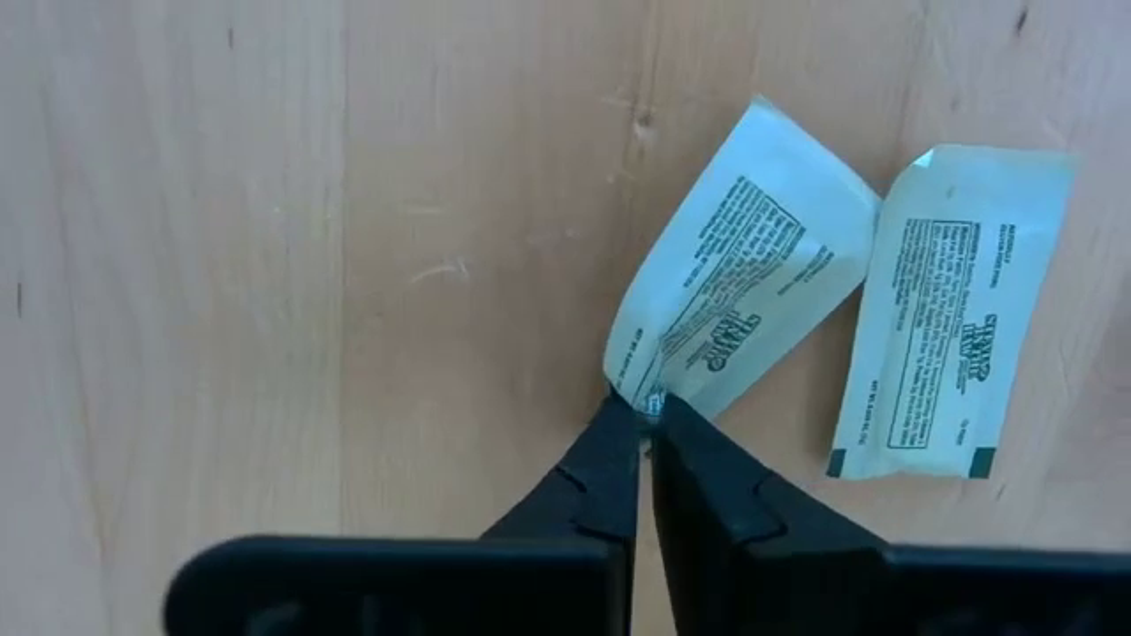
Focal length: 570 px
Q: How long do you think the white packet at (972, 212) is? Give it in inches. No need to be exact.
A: 2 inches
